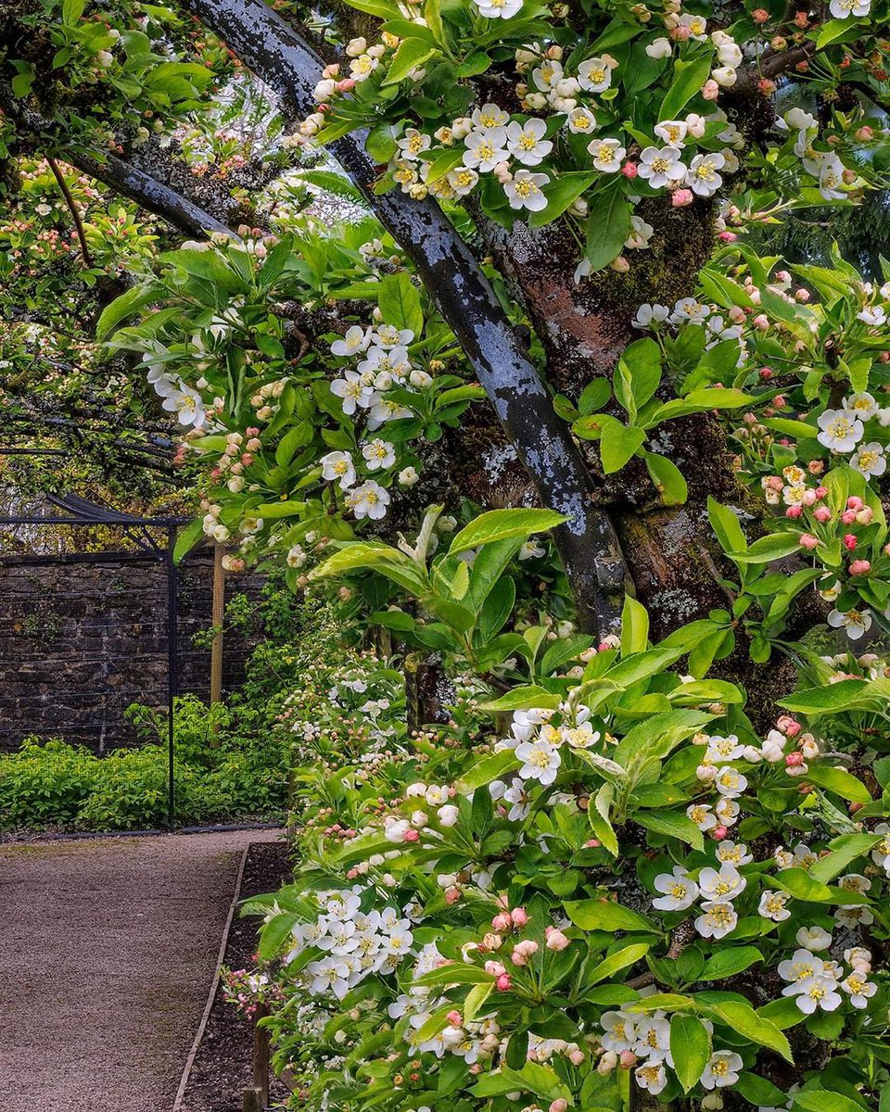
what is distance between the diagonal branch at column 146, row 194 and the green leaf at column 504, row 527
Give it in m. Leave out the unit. 1.24
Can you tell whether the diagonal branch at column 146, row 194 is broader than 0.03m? yep
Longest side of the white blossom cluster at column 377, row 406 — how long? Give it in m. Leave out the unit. 0.17
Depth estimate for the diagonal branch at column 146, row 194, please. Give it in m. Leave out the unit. 2.29
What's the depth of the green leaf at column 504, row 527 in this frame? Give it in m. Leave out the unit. 1.23
